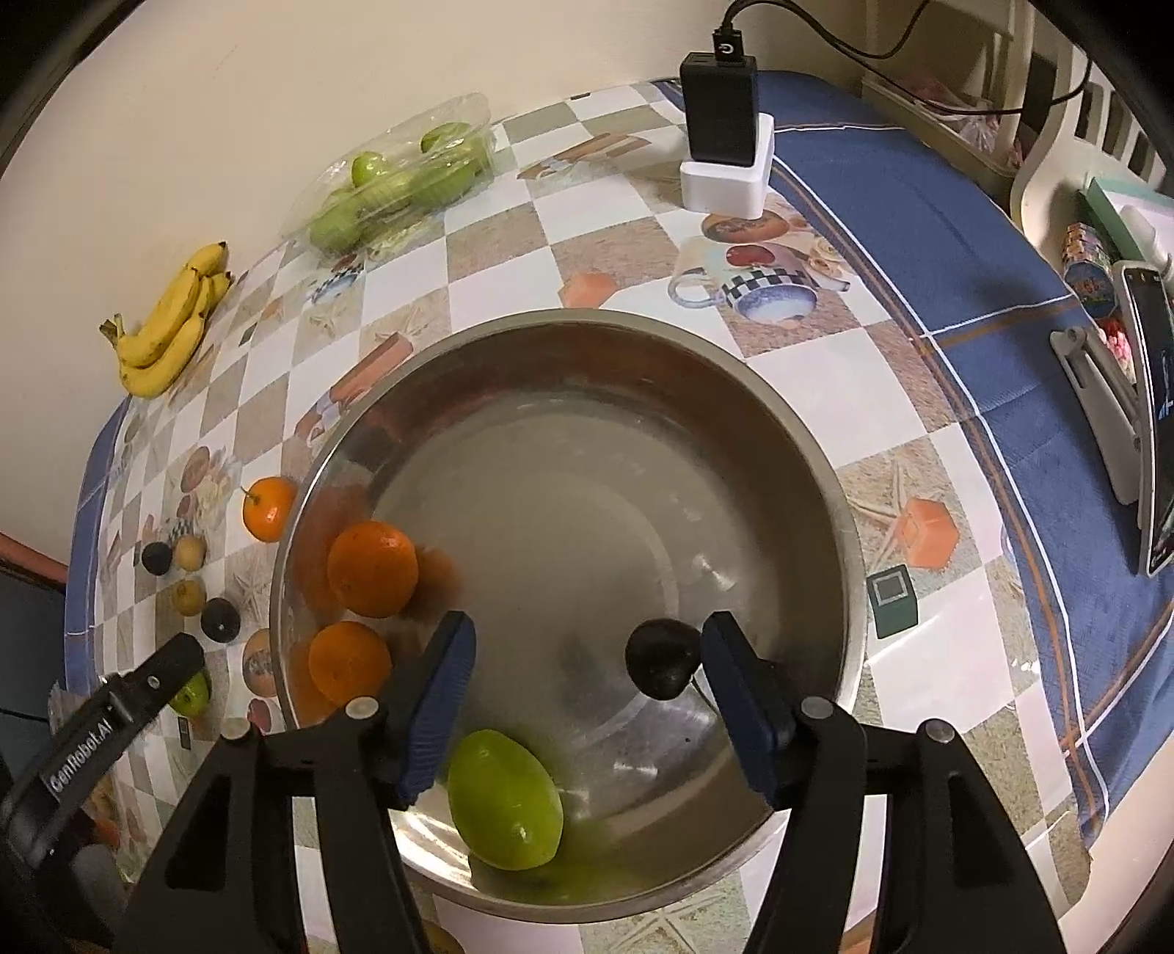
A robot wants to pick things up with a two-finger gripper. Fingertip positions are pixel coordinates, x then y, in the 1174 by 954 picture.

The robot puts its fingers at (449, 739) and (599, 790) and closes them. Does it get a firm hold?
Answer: Yes

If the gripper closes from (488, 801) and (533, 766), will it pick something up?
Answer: No

